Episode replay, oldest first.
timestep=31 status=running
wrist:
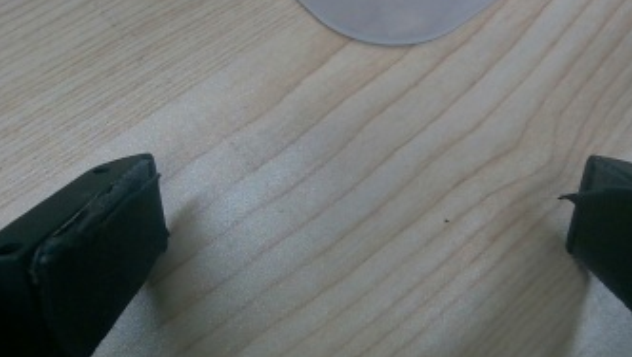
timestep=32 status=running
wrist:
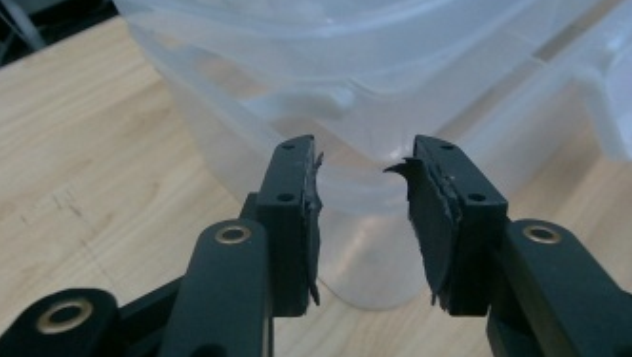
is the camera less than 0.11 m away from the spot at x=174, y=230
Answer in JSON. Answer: {"value": false}
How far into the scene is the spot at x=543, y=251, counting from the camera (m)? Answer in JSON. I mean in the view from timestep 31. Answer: {"value_m": 0.092}
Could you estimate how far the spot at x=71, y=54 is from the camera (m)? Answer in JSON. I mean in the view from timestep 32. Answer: {"value_m": 0.394}
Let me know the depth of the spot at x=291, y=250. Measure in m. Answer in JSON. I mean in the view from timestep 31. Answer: {"value_m": 0.095}
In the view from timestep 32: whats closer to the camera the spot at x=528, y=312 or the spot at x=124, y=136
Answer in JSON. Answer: {"value": "spot at x=528, y=312"}
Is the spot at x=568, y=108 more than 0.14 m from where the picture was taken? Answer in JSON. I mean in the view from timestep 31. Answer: {"value": false}
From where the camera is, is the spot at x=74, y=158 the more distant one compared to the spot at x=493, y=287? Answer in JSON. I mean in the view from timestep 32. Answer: {"value": true}
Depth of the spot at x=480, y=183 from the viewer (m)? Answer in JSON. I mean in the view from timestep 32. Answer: {"value_m": 0.084}
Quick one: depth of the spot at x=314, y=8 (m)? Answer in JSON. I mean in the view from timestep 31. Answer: {"value_m": 0.122}
